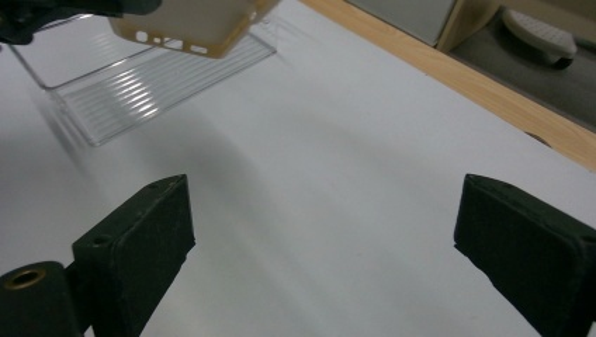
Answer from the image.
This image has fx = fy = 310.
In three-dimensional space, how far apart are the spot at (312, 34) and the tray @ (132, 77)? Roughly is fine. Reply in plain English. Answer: Straight-line distance, the spot at (312, 34) to the tray @ (132, 77): 248 millimeters.
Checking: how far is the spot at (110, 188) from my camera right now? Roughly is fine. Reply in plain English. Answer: The distance from the camera to the spot at (110, 188) comes out to 277 millimeters.
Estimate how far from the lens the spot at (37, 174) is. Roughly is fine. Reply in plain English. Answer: Measured from the camera, the spot at (37, 174) is 282 millimeters away.
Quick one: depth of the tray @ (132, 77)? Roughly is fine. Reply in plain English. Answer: From where the picture was taken, the tray @ (132, 77) is about 364 millimeters away.
